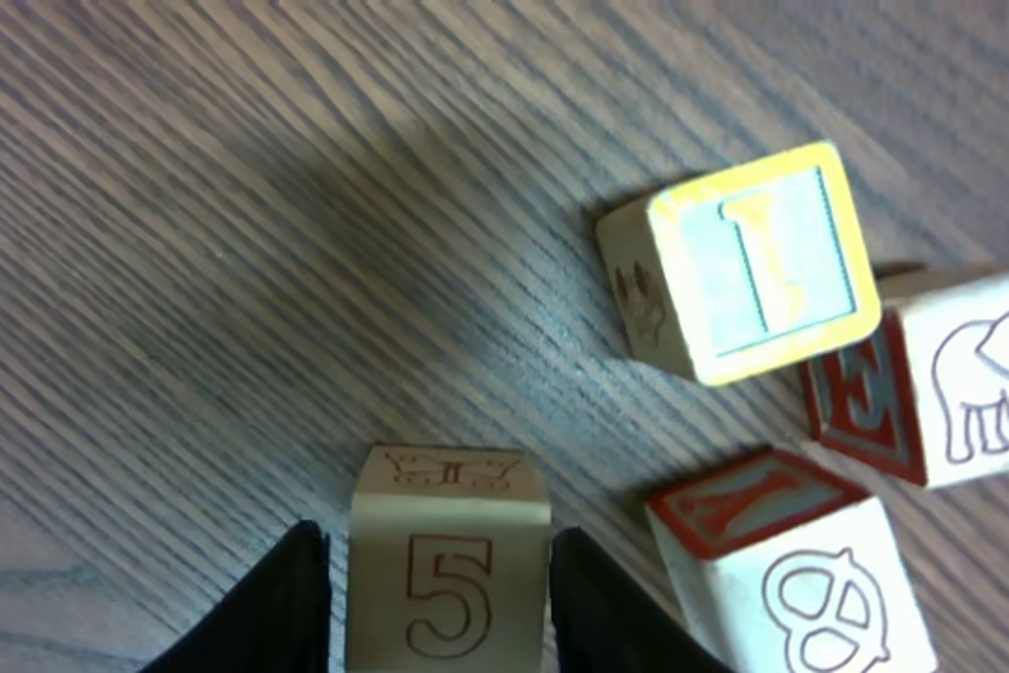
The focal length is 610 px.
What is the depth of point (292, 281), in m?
0.117
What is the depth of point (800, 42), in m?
0.115
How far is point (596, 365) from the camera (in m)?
0.119
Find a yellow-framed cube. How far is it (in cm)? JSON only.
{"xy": [761, 262], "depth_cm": 8.8}
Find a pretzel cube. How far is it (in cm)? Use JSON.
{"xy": [798, 580], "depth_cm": 9.1}
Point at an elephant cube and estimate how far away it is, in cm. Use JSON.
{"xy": [985, 382], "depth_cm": 9.0}
